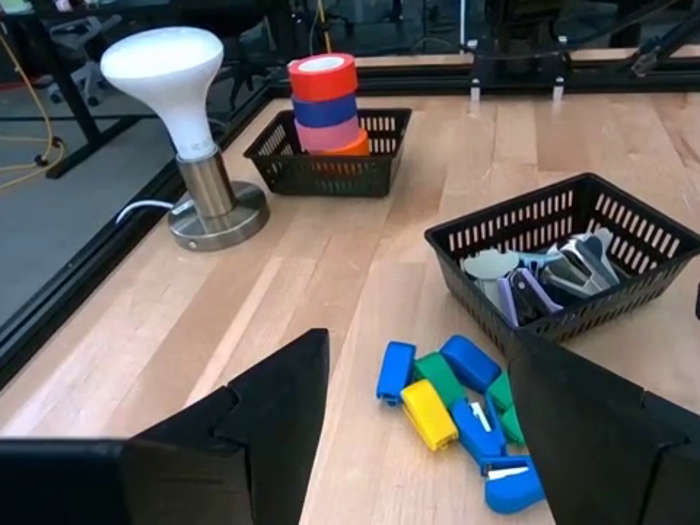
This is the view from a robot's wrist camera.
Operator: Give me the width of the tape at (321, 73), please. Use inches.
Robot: approximately 2.4 inches
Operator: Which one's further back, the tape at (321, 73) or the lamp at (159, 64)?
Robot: the tape
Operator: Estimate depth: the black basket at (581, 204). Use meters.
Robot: approximately 0.391 meters
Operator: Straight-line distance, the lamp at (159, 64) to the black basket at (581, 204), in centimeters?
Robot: approximately 35.1 centimeters
